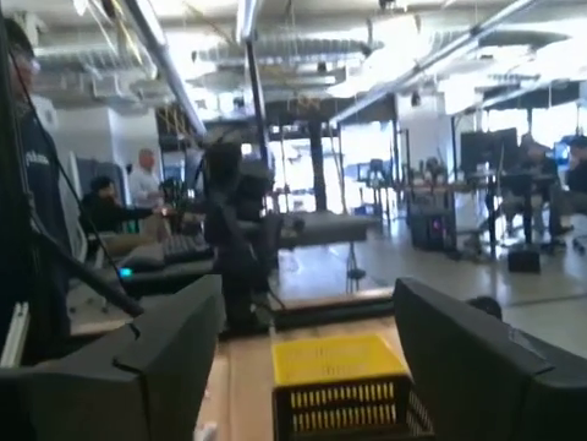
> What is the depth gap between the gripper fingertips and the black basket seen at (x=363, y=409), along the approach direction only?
I'd say 0.242 m.
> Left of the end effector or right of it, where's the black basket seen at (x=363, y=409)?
From what I can see, right.
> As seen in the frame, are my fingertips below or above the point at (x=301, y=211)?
The fingertips appear below the point at (x=301, y=211) in the frame.
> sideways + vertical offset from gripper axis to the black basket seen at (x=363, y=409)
The gripper should go 0.084 m to the right and 0.290 m down.
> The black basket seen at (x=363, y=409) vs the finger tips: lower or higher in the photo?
The black basket seen at (x=363, y=409) is lower in the photo.
